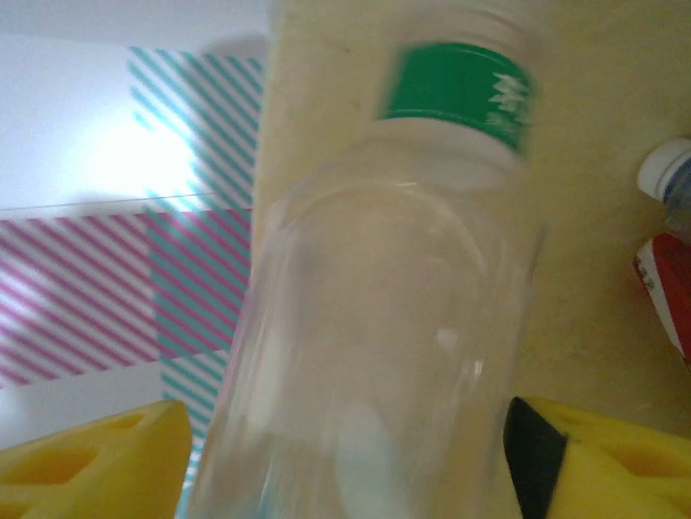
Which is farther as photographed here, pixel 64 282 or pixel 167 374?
pixel 167 374

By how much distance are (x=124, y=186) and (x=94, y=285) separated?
2.25 inches

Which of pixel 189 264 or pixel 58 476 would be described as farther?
pixel 189 264

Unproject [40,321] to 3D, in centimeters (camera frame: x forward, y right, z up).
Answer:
(22.4, -16.0, -3.2)

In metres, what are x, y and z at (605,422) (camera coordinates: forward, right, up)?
(0.076, 0.048, -0.029)

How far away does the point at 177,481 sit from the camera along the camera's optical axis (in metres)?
0.088

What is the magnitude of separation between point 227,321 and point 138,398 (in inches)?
2.65

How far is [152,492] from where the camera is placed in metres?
0.077

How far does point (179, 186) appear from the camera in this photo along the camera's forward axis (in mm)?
243

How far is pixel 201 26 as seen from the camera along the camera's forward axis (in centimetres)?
23.6

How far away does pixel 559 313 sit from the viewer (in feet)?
0.775

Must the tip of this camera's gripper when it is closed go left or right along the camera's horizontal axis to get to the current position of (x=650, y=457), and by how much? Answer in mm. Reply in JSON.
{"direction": "right", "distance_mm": 49}

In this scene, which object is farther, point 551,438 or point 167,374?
point 167,374

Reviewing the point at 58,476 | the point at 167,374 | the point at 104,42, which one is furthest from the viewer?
the point at 167,374

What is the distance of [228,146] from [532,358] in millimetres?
213

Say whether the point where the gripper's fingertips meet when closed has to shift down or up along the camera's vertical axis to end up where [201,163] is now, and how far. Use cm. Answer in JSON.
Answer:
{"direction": "up", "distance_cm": 9.2}

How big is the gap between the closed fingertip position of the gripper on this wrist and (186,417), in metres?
0.036

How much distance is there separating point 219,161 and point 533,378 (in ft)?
0.715

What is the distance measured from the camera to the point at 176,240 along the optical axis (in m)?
0.247

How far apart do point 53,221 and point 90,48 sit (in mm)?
91

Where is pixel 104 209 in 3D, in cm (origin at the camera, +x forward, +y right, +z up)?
(22.9, -12.8, 2.8)

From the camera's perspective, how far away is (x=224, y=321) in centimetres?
26.5

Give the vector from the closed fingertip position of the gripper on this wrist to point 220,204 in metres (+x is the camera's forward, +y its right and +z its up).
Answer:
(0.162, -0.073, 0.069)

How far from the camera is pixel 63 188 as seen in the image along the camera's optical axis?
220mm

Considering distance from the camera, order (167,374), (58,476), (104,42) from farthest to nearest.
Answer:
1. (167,374)
2. (104,42)
3. (58,476)

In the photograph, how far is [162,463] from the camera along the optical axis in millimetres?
81

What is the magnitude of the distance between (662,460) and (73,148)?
0.853 ft
